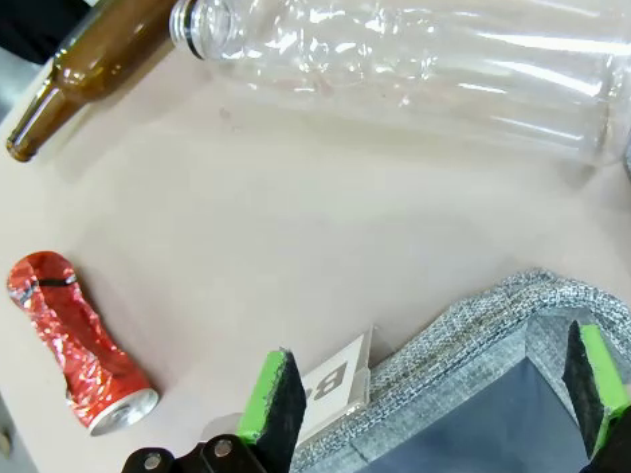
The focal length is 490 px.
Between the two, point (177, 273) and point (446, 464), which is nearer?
point (446, 464)

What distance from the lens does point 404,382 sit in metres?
0.17

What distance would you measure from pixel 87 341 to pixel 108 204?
0.10 m

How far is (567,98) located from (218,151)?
0.20 metres

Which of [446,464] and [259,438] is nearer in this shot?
[259,438]

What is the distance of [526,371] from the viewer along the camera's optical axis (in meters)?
0.22

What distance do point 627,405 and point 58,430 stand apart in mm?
379

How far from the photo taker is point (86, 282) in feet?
1.04

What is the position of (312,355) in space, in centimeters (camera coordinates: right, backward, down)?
(-0.2, -26.1, 6.5)

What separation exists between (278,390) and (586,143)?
0.549 feet

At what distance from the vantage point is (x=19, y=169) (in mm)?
354

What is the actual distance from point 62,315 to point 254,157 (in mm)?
157

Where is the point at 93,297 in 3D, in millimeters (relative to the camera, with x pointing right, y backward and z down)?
(-156, -316, 43)

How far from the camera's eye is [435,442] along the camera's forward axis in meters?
0.23

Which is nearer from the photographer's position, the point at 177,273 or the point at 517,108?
the point at 517,108

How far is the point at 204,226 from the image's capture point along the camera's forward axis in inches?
11.31

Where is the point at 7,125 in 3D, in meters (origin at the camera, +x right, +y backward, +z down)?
(-0.277, -0.367, -0.096)

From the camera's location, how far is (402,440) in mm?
235

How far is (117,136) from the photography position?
1.038 ft

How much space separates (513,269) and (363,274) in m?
0.08

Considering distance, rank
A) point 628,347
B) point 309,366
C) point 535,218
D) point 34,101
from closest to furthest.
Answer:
point 628,347
point 535,218
point 309,366
point 34,101

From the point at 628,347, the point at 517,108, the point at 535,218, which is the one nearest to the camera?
the point at 628,347

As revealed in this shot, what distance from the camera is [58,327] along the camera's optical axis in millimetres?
270
